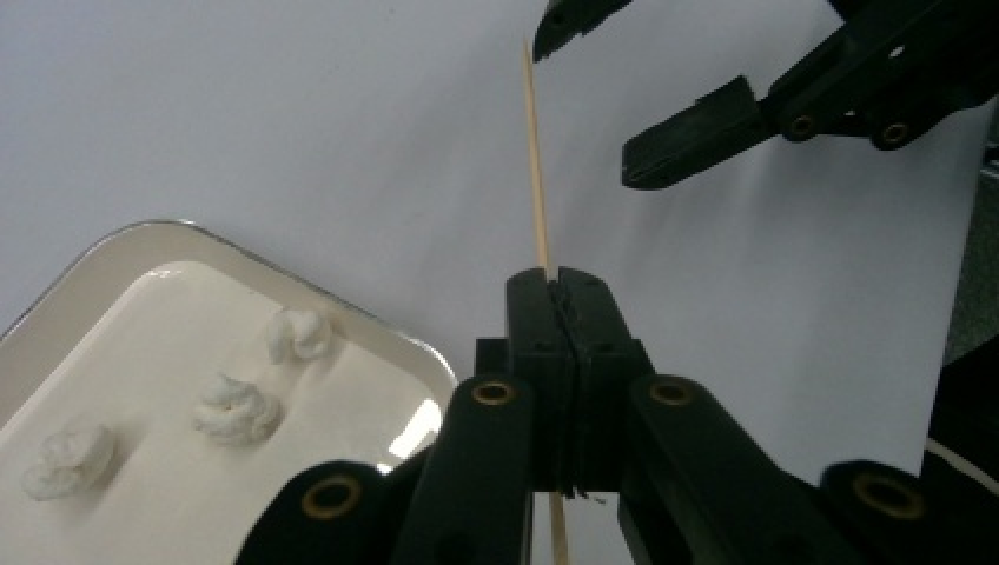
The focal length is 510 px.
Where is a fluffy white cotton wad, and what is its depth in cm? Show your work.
Pixel: (78, 450)
Opposite edges: (55, 437), (82, 491)
Apparent span = sqrt((82 - 55)^2 + (491 - 437)^2) = 60 px
Actual span ≈ 1.8 cm
Depth = focal length * actual span / apparent span = 510 * 1.8 / 60 = 15.3 cm
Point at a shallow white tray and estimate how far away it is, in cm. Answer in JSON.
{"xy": [151, 318], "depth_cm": 18.1}
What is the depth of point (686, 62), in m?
0.229
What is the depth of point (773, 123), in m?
0.135
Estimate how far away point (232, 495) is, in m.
0.157
